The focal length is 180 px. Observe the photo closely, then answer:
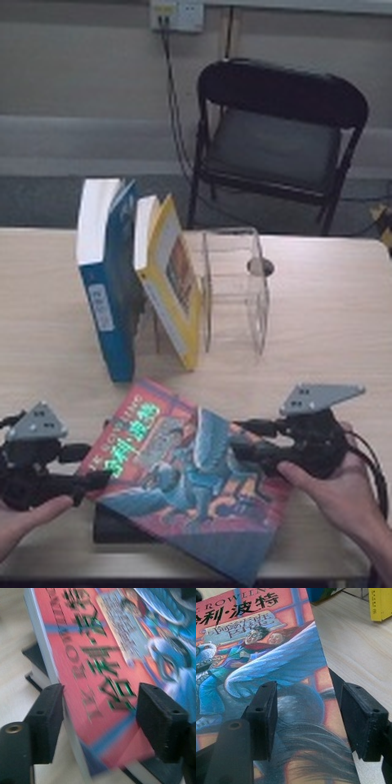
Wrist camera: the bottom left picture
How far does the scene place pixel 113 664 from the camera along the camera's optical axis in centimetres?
13.5

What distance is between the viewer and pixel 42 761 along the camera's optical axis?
71 millimetres

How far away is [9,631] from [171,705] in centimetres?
17.8

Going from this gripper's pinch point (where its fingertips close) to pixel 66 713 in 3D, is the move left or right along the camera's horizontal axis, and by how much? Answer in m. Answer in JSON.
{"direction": "left", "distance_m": 0.021}

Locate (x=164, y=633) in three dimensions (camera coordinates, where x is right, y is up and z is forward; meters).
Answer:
(0.060, 0.048, 0.165)

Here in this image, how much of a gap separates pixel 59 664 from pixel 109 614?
0.223 feet

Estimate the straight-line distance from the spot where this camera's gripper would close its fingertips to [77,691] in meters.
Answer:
0.016

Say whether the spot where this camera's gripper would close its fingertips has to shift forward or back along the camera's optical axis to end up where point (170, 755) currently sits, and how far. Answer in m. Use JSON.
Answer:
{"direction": "back", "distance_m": 0.039}

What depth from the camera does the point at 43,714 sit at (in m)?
0.069

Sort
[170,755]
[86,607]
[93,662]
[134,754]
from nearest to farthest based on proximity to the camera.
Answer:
[170,755] → [134,754] → [93,662] → [86,607]

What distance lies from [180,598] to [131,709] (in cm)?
14.4

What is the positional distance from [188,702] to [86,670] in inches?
3.16

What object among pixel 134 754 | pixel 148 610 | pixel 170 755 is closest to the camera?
pixel 170 755

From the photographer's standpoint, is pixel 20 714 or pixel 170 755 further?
pixel 20 714

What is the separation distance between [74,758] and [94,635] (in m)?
0.099

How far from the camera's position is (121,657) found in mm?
140

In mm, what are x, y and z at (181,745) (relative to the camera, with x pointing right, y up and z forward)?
(33, -24, 74)

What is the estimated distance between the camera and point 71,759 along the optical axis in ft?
0.458

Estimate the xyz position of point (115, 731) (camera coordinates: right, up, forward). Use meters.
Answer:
(0.011, -0.029, 0.115)

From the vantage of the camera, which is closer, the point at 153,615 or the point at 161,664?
the point at 161,664

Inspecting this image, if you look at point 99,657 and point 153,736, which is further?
point 99,657

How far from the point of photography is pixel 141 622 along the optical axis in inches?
6.40

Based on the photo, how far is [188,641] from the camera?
0.168m

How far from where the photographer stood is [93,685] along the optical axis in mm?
123

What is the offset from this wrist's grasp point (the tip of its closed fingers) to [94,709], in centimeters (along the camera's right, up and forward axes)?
(-0.3, -0.8, 0.3)

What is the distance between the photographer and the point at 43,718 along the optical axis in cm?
6.8

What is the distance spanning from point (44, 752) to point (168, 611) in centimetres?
17.5
